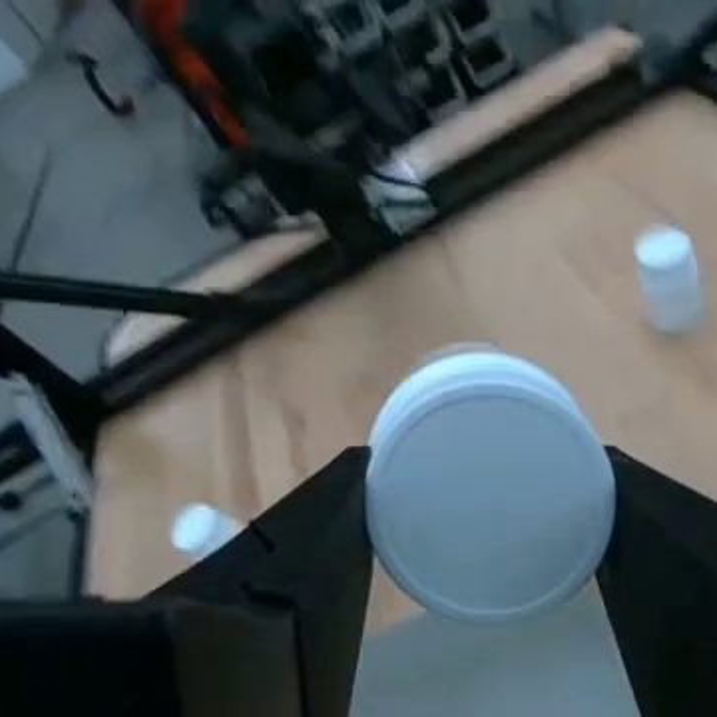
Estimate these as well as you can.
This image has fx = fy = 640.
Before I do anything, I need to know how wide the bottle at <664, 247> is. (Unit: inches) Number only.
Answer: 1.5
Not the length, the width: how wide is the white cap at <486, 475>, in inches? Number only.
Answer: 1.3
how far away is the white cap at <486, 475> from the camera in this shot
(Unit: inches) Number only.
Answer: 3.5
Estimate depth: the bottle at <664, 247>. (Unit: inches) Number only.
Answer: 17.1
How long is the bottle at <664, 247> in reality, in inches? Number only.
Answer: 3.1
